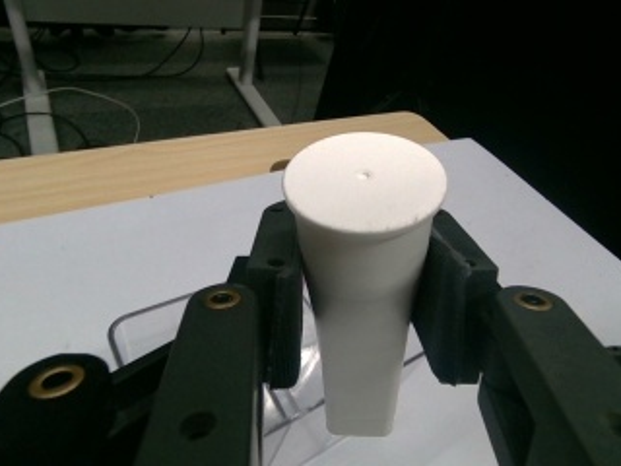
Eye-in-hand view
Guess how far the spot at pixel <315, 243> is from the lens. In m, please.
Depth: 0.08 m.

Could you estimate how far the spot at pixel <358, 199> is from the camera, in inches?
About 3 in.

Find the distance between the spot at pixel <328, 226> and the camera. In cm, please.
I'd say 7 cm.

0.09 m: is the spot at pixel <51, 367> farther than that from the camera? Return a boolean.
False

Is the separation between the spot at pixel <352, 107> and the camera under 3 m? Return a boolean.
True

